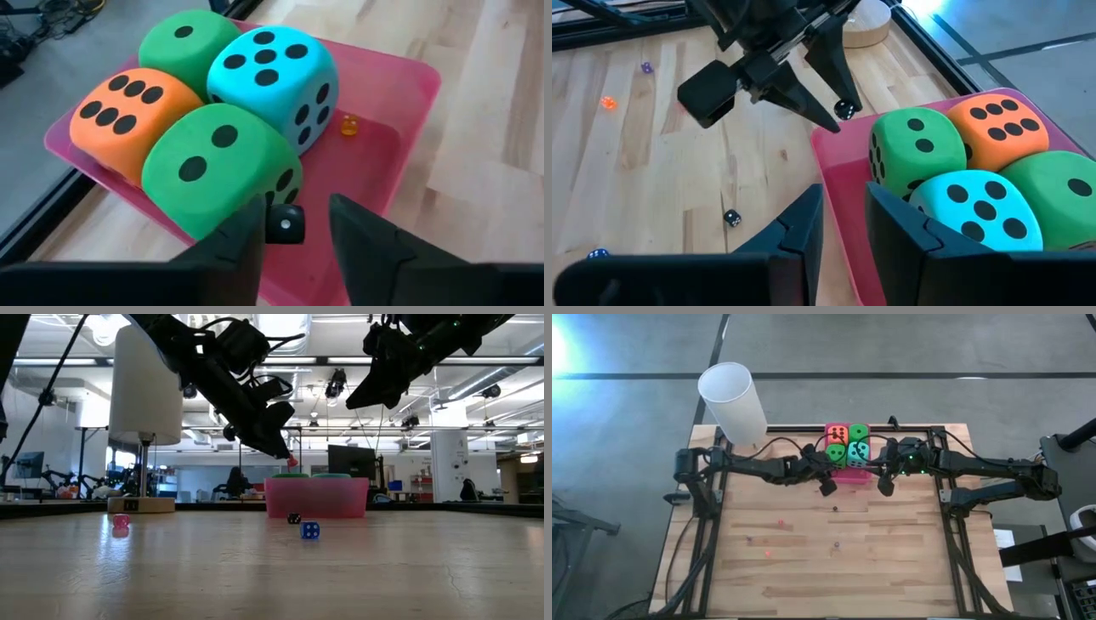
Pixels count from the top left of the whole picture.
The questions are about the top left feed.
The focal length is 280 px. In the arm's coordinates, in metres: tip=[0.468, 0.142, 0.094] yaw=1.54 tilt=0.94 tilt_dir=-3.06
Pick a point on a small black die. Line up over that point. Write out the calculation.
Small black die: pixel (286, 225)
Going straight down, the gripper lands at: (312, 264)
Error right in the image ≈ -0.005 m
Error up in the image ≈ -0.011 m (as if seen from straight overhead; perspective puts the point's pixel above the landing spot)
Image right, in the arm's axes = (cos(yaw), sin(yaw)) = (cos(1.54), sin(1.54)) = (0.031, 1.000)
Image up, in the arm's axes = (-sin(yaw), cos(yaw)) = (-1.000, 0.031)
Move = error right × image right + error up × image up = -0.005 × (0.031, 1.000) + (-0.011) × (-1.000, 0.031) = (0.011, -0.005) m
Target = tip + move = (0.468, 0.142) + (0.011, -0.005) = (0.479, 0.137) m
Distance to move = √(0.011² + (-0.005)²) = 0.012 m
Lined up before moving (within 0.02 m)? 0.012 < 0.02, so yes
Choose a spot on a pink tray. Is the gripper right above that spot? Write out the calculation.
Pink tray: pixel (408, 94)
Going straight down, the gripper lands at: (312, 264)
Error right in the image ≈ 0.085 m
Error up in the image ≈ 0.113 m
Image right, in the arm's axes = (cos(yaw), sin(yaw)) = (cos(1.54), sin(1.54)) = (0.031, 1.000)
Image up, in the arm's axes = (-sin(yaw), cos(yaw)) = (-1.000, 0.031)
Move = error right × image right + error up × image up = 0.085 × (0.031, 1.000) + 0.113 × (-1.000, 0.031) = (-0.110, 0.089) m
Target = tip + move = (0.468, 0.142) + (-0.110, 0.089) = (0.358, 0.231) m
Distance to move = √((-0.110)² + 0.089²) = 0.141 m
Lined up (within 0.02 m)? 0.141 ≥ 0.02, so no
